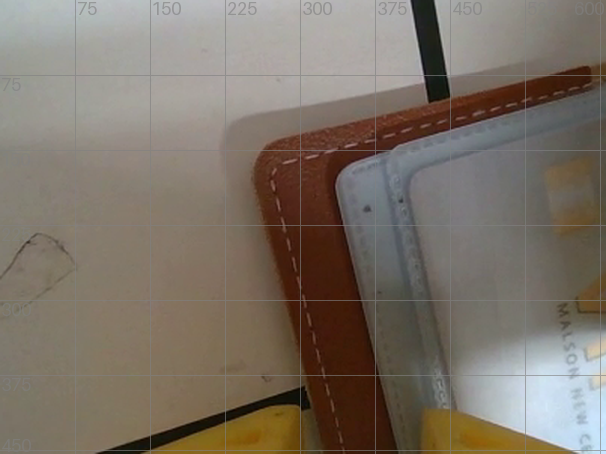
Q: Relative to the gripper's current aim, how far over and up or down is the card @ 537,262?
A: right 1.1 inches and up 1.0 inches
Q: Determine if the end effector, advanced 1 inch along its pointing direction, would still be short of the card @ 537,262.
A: no
